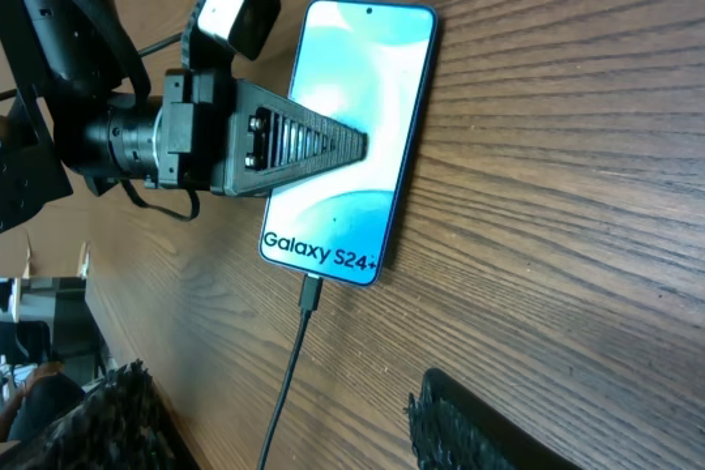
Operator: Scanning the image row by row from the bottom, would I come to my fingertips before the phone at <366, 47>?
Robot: Yes.
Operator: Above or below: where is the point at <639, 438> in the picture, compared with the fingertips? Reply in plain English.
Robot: In the picture, the point at <639, 438> is below the fingertips.
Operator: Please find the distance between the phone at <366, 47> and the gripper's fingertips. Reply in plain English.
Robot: Measured from the fingertips, the phone at <366, 47> is 0.206m away.
